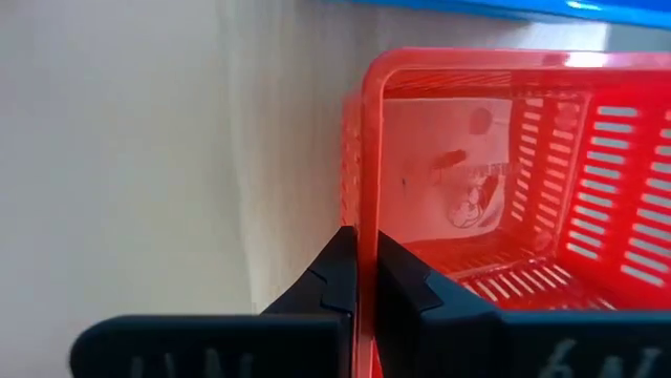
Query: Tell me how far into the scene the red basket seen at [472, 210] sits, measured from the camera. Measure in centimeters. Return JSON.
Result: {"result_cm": 25.1}
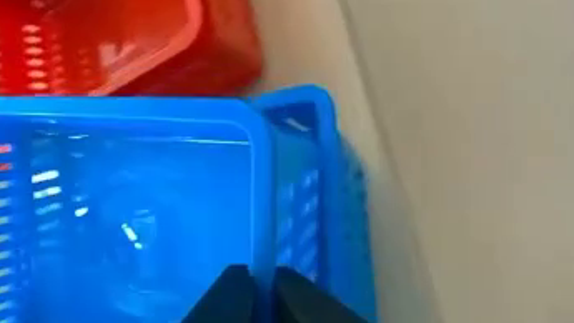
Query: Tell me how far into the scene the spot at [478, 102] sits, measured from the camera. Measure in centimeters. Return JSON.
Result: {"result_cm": 35.1}
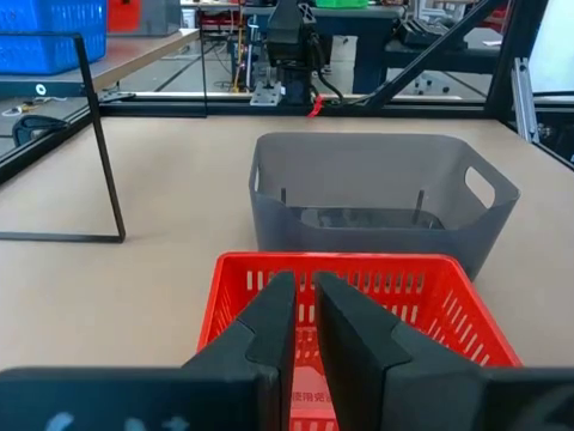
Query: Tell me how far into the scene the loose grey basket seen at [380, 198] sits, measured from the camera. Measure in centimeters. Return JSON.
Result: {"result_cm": 42.7}
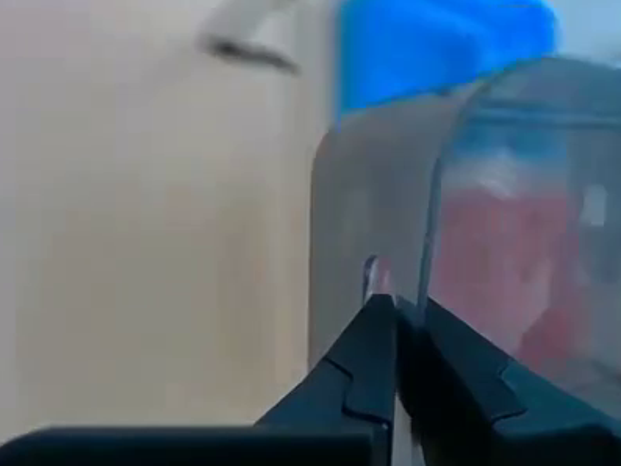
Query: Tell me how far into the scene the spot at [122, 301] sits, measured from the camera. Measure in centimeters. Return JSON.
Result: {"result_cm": 42.8}
